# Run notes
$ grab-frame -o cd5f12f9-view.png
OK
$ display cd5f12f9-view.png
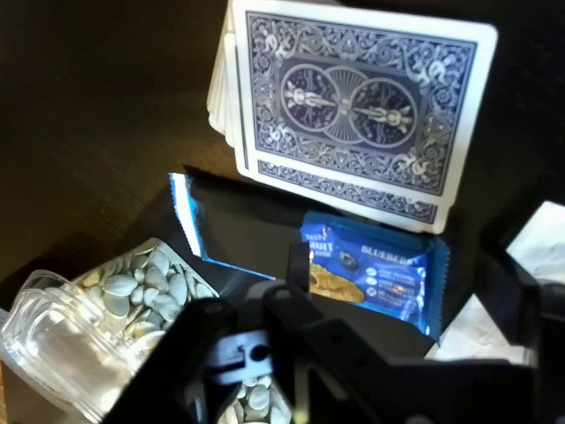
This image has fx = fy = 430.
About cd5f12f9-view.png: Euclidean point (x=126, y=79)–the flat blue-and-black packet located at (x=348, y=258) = 13.2 cm
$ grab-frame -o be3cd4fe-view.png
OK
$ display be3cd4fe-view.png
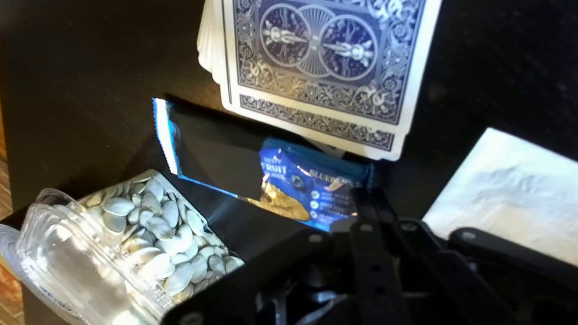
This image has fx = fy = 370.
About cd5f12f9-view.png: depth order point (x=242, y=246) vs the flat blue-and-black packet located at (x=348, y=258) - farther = point (x=242, y=246)
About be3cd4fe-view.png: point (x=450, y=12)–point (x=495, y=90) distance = 3.2 cm
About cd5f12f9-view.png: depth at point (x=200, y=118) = 19.8 cm
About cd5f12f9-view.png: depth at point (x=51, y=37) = 21.8 cm
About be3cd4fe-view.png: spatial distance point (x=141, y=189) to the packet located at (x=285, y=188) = 11.5 cm
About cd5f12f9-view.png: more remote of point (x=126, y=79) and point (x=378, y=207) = point (x=126, y=79)
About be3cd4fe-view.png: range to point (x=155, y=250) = 23.3 cm
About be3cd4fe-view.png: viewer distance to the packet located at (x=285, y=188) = 18.8 cm
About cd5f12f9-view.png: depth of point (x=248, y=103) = 17.4 cm
